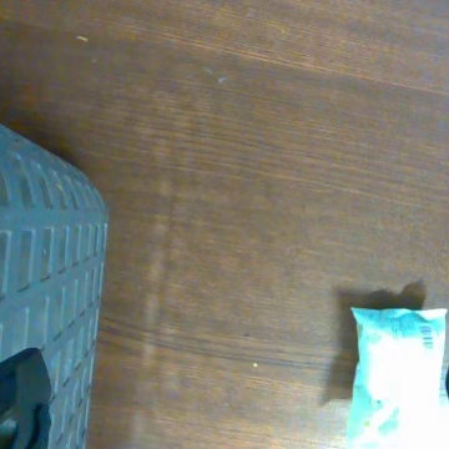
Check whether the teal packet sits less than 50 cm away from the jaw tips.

yes

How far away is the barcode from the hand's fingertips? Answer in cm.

29.2 cm

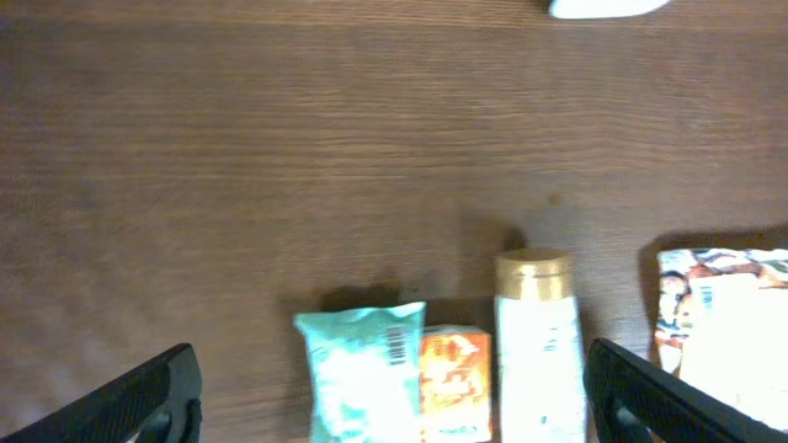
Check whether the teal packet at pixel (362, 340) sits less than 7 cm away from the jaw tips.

no

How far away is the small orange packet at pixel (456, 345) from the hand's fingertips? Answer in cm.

18.0 cm

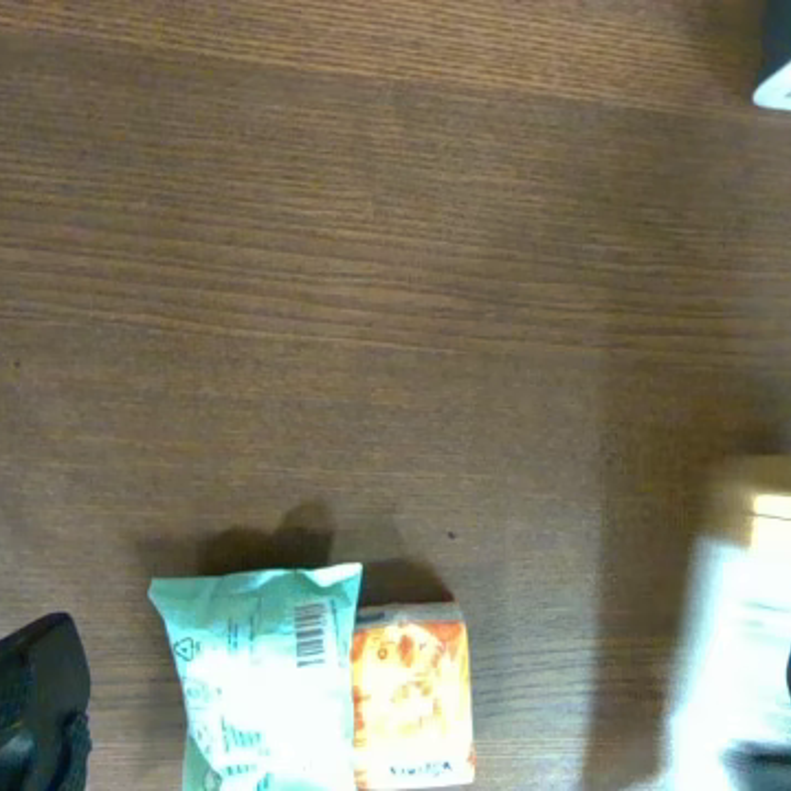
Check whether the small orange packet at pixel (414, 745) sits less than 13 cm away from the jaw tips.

no

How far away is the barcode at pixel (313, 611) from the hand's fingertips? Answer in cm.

19.5 cm

